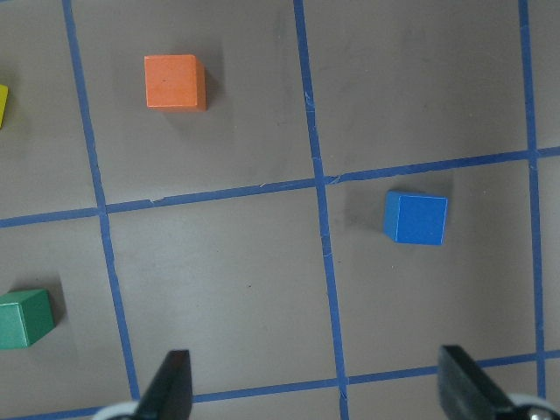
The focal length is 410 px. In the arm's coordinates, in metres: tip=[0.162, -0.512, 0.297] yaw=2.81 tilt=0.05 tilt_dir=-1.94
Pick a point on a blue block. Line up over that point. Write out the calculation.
Blue block: at (415, 214)
Spot straight below the gripper: (293, 245)
Offset right in the image ~ 0.120 m
Offset up in the image ~ 0.035 m
Image right, in the arm's axes = (cos(yaw), sin(yaw)) = (cos(2.81), sin(2.81)) = (-0.946, 0.326)
Image up, in the arm's axes = (-sin(yaw), cos(yaw)) = (-0.326, -0.946)
Move = offset right * image right + offset up * image up = 0.120 * (-0.946, 0.326) + 0.035 * (-0.326, -0.946) = (-0.125, 0.006) m
Goal = tip + move = (0.162, -0.512) + (-0.125, 0.006) = (0.037, -0.506) m
Distance to move = sqrt((-0.125)**2 + 0.006**2) = 0.125 m
Lined up already (within 0.02 m)? 0.125 >= 0.02, so no
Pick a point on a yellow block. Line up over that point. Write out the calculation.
Yellow block: at (3, 87)
Spot straight below the gripper: (293, 245)
Offset right in the image ~ -0.299 m
Offset up in the image ~ 0.177 m
Image right, in the arm's axes = (cos(yaw), sin(yaw)) = (cos(2.81), sin(2.81)) = (-0.946, 0.326)
Image up, in the arm's axes = (-sin(yaw), cos(yaw)) = (-0.326, -0.946)
Move = offset right * image right + offset up * image up = -0.299 * (-0.946, 0.326) + 0.177 * (-0.326, -0.946) = (0.225, -0.265) m
Goal = tip + move = (0.162, -0.512) + (0.225, -0.265) = (0.387, -0.777) m
Distance to move = sqrt(0.225**2 + (-0.265)**2) = 0.348 m
Lined up already (within 0.02 m)? 0.348 >= 0.02, so no
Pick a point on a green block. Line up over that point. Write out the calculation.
Green block: at (26, 315)
Spot straight below the gripper: (293, 245)
Offset right in the image ~ -0.280 m
Offset up in the image ~ -0.062 m
Image right, in the arm's axes = (cos(yaw), sin(yaw)) = (cos(2.81), sin(2.81)) = (-0.946, 0.326)
Image up, in the arm's axes = (-sin(yaw), cos(yaw)) = (-0.326, -0.946)
Move = offset right * image right + offset up * image up = -0.280 * (-0.946, 0.326) + (-0.062) * (-0.326, -0.946) = (0.285, -0.033) m
Goal = tip + move = (0.162, -0.512) + (0.285, -0.033) = (0.447, -0.545) m
Distance to move = sqrt(0.285**2 + (-0.033)**2) = 0.287 m
Lined up already (within 0.02 m)? 0.287 >= 0.02, so no
